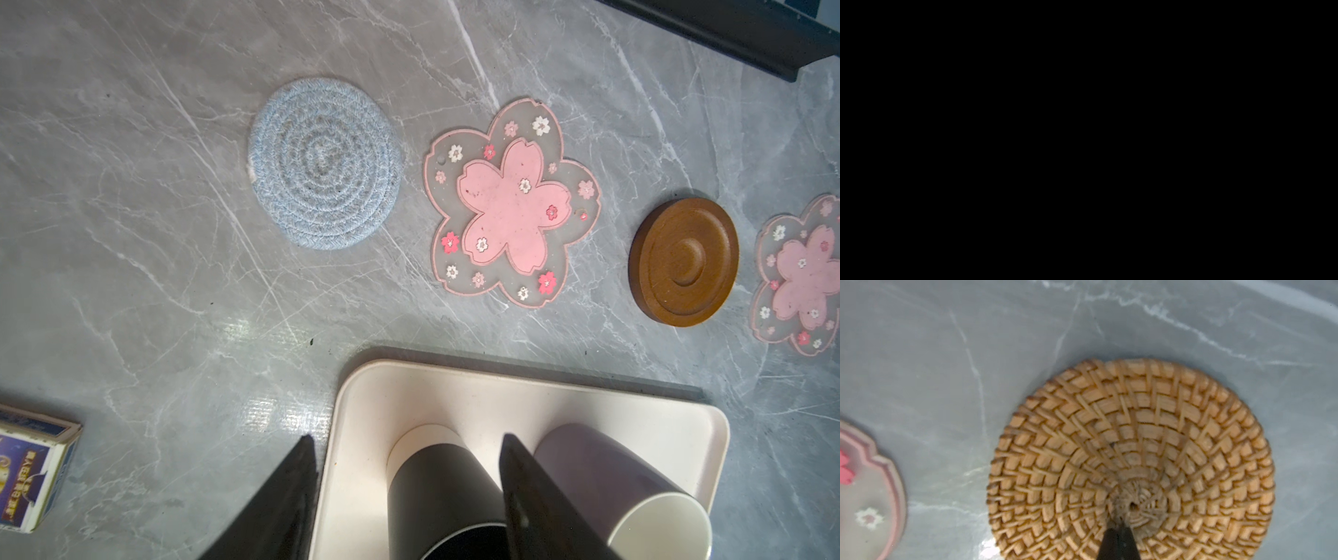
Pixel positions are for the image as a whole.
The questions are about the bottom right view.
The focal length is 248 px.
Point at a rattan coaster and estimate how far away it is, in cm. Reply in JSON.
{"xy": [1155, 434], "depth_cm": 8.6}
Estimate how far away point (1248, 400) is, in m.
0.089
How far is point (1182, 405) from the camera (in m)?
0.084
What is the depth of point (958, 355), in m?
0.081
